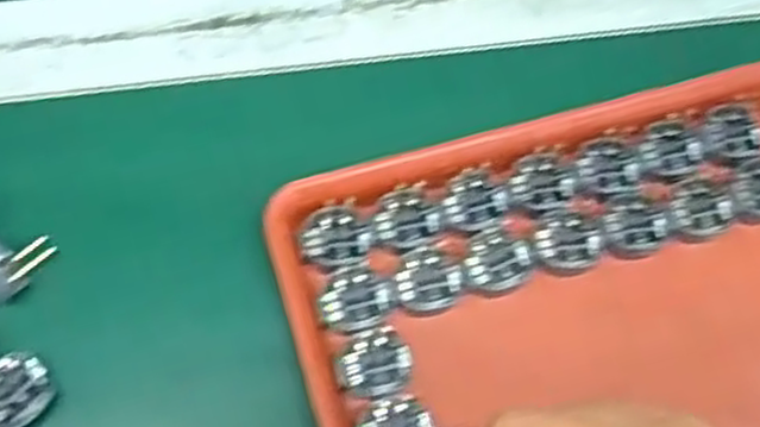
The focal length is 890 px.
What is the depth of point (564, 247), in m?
0.36
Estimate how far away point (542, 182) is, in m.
0.37
